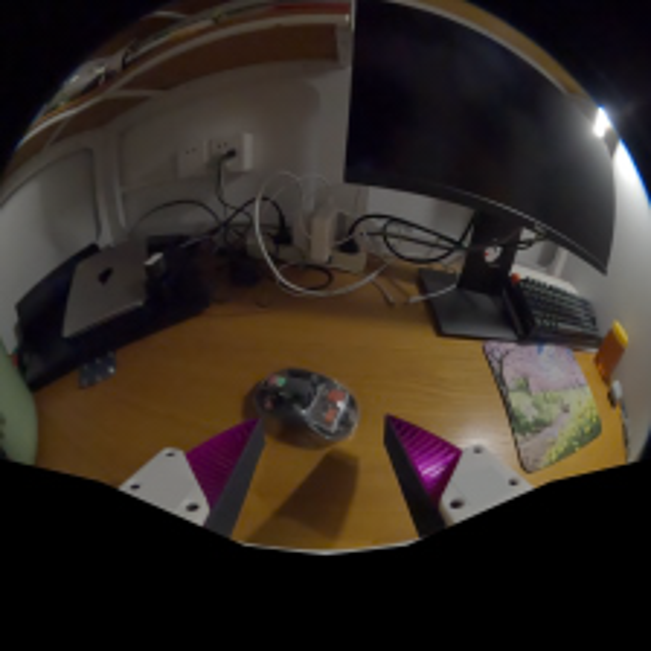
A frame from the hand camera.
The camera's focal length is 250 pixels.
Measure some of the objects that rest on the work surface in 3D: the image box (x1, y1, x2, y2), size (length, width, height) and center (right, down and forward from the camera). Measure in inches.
1. transparent computer mouse: [256, 369, 360, 442], [3.7, 2.0, 1.3], [-0.6, 2.9, 8.9] in

